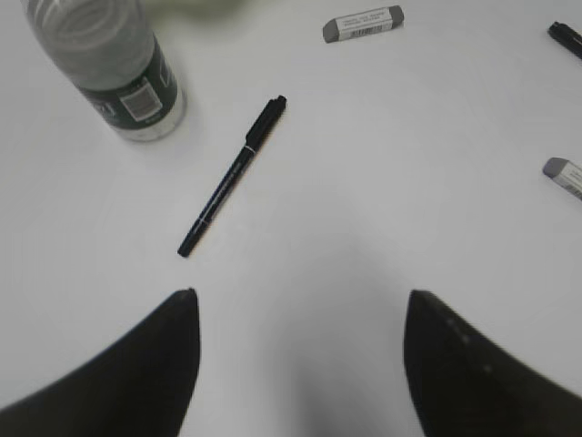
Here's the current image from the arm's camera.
hand lateral shift for the bottle @ (102, 43)	4.2 in to the left
end effector to the pen @ (271, 114) axial	9.5 in
the eraser @ (378, 20) left/right of gripper	right
side offset from the jaws to the pen @ (271, 114)	0.8 in to the left
Wrist-cam up/down from the gripper axis toward the pen @ (271, 114)	up
approach-axis distance from the fingertips to the bottle @ (102, 43)	6.3 in
